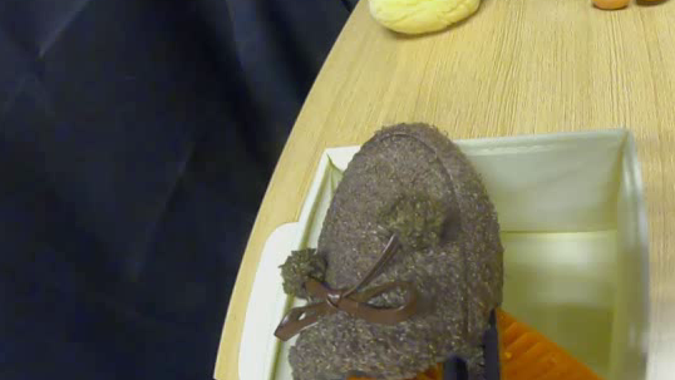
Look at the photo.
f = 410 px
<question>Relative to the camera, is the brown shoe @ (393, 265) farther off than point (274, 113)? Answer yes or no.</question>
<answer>No.</answer>
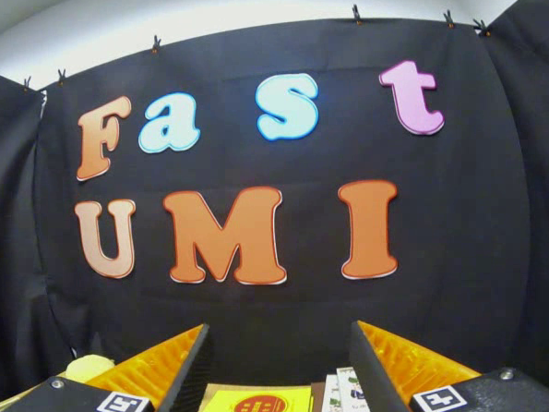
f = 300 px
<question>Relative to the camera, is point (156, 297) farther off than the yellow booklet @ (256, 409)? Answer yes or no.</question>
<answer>Yes.</answer>
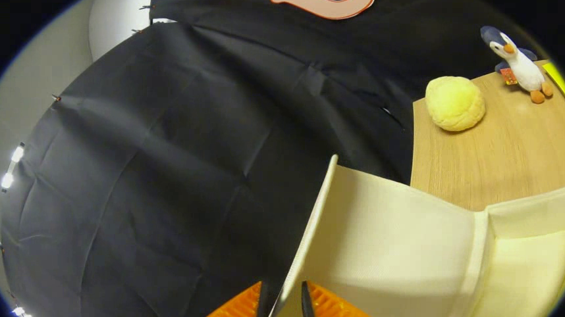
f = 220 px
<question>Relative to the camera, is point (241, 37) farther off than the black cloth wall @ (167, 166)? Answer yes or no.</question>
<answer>Yes.</answer>
